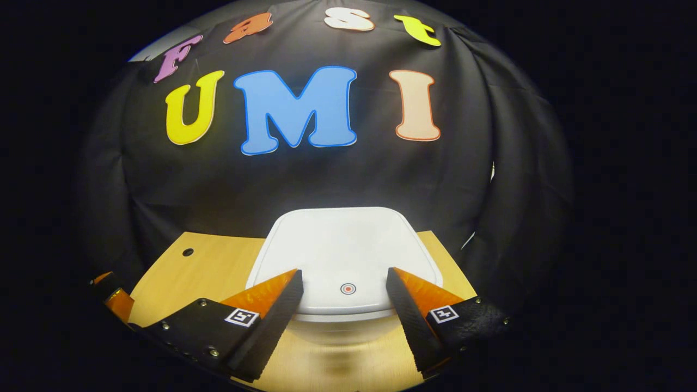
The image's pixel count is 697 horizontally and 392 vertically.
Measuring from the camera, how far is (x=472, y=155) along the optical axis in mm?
525

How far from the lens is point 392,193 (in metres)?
0.58

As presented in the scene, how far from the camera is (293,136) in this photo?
17.69 inches

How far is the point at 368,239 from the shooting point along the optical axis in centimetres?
22.6

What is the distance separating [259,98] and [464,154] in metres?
0.73

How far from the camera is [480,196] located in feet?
1.93

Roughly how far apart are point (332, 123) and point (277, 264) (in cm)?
43.1

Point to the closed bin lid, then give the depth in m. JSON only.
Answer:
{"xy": [343, 250], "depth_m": 0.207}

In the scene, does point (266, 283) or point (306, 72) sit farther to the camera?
point (306, 72)

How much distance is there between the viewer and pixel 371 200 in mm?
582

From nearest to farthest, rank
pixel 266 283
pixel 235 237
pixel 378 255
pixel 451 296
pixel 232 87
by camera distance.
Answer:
pixel 451 296
pixel 266 283
pixel 378 255
pixel 232 87
pixel 235 237

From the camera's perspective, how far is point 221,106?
1.160ft

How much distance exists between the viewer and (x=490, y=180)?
549 mm

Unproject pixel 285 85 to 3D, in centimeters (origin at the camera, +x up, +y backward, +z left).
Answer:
(37.1, -37.0, 17.0)

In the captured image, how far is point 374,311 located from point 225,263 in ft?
1.74

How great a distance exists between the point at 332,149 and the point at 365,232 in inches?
13.11

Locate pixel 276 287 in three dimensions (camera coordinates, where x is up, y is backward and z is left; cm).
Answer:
(-7.7, -11.3, 5.3)

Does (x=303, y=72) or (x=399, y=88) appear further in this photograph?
(x=399, y=88)
